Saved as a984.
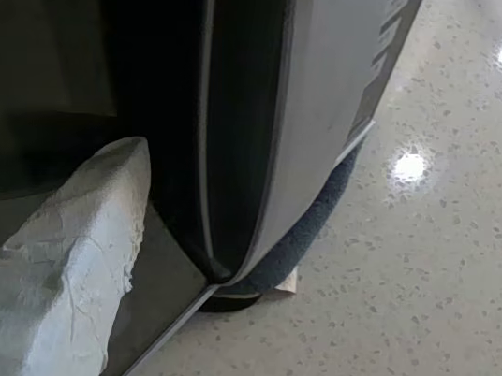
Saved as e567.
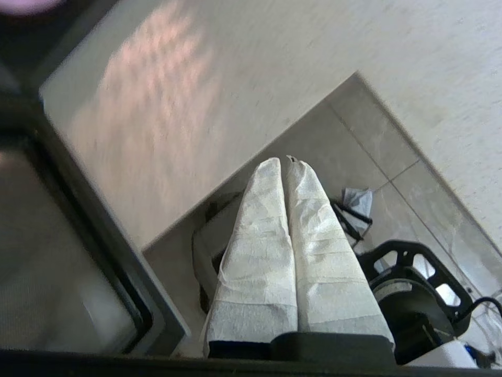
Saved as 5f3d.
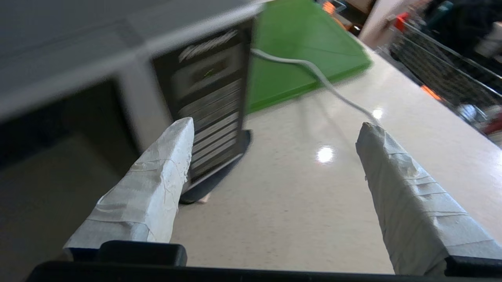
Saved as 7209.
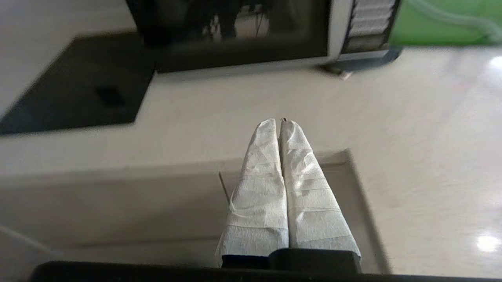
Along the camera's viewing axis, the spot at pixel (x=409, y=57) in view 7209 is 53.6 cm out.
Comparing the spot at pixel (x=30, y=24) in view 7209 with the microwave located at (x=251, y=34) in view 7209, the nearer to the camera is the microwave located at (x=251, y=34) in view 7209.
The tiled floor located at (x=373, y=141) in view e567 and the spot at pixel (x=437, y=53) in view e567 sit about 74.1 cm from each other.
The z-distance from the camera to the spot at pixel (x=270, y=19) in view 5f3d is 62.4 cm.
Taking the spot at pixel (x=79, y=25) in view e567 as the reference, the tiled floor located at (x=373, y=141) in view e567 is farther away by 69.5 cm.
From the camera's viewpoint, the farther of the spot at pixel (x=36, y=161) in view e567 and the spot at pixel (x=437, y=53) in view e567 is the spot at pixel (x=36, y=161) in view e567.
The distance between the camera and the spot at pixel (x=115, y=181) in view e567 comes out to 46.3 cm.
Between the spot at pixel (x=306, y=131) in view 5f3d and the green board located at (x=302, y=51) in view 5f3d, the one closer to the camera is the spot at pixel (x=306, y=131) in view 5f3d.
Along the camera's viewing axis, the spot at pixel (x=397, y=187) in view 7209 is 35.7 cm out.
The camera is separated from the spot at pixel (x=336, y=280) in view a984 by 29.1 cm.
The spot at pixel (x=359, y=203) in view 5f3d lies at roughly 42.4 cm from the camera.
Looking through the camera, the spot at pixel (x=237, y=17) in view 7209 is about 47.5 cm away.
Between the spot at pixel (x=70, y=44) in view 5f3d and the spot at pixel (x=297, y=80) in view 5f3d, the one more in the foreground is the spot at pixel (x=70, y=44) in view 5f3d.
